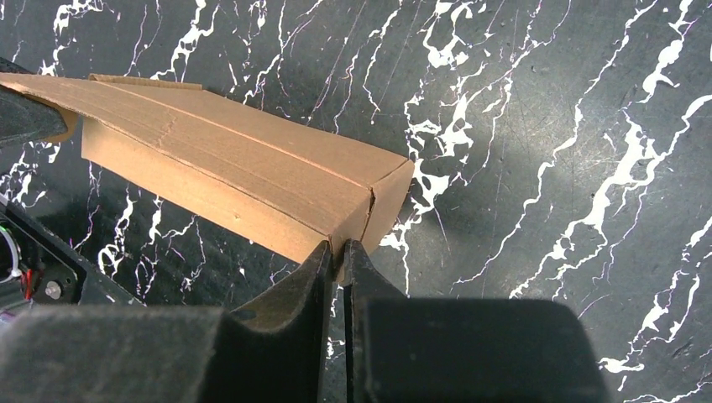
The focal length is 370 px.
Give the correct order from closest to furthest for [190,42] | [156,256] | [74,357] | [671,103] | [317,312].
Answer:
[74,357]
[317,312]
[671,103]
[190,42]
[156,256]

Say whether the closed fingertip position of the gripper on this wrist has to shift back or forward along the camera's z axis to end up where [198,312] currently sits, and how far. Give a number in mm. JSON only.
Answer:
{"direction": "back", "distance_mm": 116}

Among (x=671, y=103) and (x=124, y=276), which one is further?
(x=124, y=276)

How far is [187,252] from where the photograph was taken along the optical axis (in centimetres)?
32.3

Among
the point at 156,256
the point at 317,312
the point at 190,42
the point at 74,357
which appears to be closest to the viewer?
the point at 74,357

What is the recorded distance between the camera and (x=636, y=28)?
19.9 cm

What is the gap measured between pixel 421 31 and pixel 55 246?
1.380 feet

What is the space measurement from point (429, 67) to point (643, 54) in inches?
4.64

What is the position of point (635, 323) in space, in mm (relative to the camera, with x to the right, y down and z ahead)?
(171, 73, 222)

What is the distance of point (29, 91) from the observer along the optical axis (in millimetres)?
166

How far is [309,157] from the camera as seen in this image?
0.180 meters

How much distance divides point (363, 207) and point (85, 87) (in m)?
0.161

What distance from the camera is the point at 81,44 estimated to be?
32.4cm

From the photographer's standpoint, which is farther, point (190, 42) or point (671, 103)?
point (190, 42)

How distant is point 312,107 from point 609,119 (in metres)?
0.188

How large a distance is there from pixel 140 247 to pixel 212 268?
0.270 feet

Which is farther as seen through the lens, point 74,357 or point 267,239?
point 267,239

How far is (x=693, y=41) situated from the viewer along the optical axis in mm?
192

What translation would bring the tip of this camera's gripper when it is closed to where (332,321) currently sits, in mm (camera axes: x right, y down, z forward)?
(-11, 75, 138)

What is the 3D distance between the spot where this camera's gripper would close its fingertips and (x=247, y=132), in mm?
83

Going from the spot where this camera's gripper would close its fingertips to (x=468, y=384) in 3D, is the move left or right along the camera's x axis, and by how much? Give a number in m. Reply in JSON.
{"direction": "right", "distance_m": 0.017}

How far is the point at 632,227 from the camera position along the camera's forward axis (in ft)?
0.703

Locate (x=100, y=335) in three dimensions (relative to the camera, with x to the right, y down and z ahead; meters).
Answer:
(-0.022, 0.011, 0.031)

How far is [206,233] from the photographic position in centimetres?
31.3

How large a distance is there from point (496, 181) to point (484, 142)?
0.026 metres

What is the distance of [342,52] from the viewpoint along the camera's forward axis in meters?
0.252

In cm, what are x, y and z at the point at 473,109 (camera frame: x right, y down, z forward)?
(7.5, -6.1, 23.1)
